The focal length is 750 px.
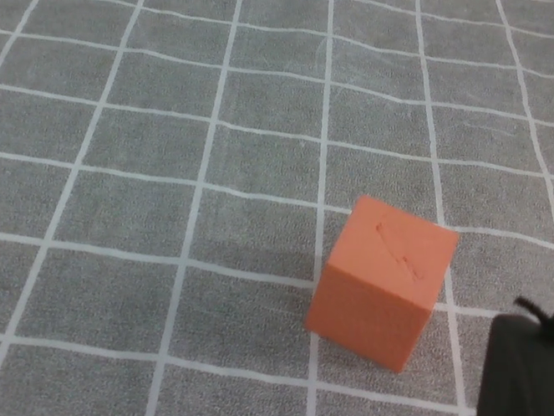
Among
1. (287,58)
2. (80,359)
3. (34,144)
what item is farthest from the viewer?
(287,58)

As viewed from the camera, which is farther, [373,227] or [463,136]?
[463,136]

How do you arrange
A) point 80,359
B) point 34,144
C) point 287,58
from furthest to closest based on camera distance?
point 287,58
point 34,144
point 80,359

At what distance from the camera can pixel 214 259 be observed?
0.863 ft

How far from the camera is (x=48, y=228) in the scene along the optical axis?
0.257m

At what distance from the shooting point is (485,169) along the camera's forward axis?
1.075 feet

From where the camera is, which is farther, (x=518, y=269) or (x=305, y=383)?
(x=518, y=269)

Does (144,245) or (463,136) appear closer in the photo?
(144,245)

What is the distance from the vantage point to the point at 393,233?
232mm

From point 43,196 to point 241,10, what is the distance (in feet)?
0.530

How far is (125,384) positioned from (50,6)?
7.90 inches

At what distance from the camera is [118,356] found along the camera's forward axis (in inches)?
8.99

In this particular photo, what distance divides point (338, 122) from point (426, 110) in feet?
0.153

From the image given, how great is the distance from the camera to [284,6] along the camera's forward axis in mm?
390

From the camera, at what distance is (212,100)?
0.325 m

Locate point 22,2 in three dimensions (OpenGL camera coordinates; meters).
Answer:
(-0.118, 0.095, -0.343)

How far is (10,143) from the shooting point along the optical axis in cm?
27.9

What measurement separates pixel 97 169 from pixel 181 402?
100 mm

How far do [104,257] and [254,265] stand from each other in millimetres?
51

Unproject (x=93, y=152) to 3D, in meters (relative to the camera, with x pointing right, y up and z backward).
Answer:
(-0.070, 0.021, -0.286)

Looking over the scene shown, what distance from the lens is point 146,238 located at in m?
0.262

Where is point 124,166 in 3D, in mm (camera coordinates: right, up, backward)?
(-58, 16, -285)

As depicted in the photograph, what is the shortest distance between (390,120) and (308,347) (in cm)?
13.4
